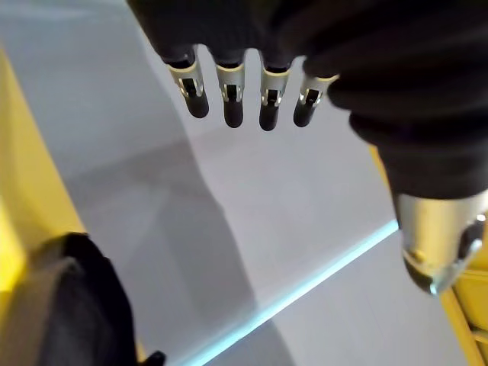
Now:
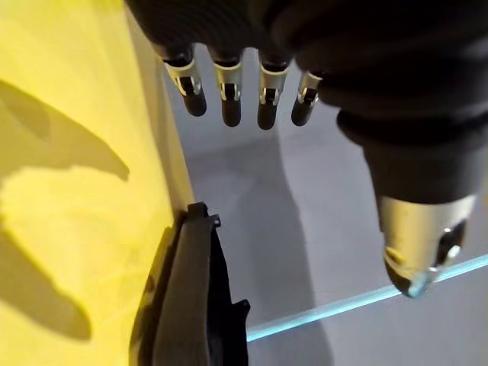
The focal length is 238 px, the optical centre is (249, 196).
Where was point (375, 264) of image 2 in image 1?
[308, 248]
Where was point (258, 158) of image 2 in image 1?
[168, 162]
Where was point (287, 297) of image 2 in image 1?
[230, 307]
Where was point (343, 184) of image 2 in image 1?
[263, 175]
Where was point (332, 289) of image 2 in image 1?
[274, 284]
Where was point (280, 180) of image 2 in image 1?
[198, 182]
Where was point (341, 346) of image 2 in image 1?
[293, 341]
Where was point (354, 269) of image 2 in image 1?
[290, 258]
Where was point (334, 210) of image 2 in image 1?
[259, 203]
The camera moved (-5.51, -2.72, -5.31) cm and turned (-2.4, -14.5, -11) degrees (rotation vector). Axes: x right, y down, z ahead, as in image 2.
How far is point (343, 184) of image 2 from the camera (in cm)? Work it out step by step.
In image 1: (263, 175)
Lens distortion: small
Corrected for the turn = (263, 175) rotated by (2.4, 14.5, 11) degrees = (331, 173)
Parallax in x = 331 - 343 = -12 px
Pixels from centre = 331 - 249 = 82 px
Depth = (focal length * move right - pixels from centre * move ahead) / parallax = (238 * (-5.51) - 82 * (-5.31)) / (-12) = (-1311.38 - (-435.42)) / (-12) = -875.96 / (-12) = 73.0 cm
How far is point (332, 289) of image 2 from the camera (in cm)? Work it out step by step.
In image 1: (274, 284)
Lens distortion: small
Corrected for the turn = (274, 284) rotated by (2.4, 14.5, 11) degrees = (319, 286)
Parallax in x = 319 - 332 = -13 px
Pixels from centre = 319 - 249 = 70 px
Depth = (focal length * move right - pixels from centre * move ahead) / parallax = (238 * (-5.51) - 70 * (-5.31)) / (-13) = (-1311.38 - (-371.7)) / (-13) = -939.68 / (-13) = 72.3 cm
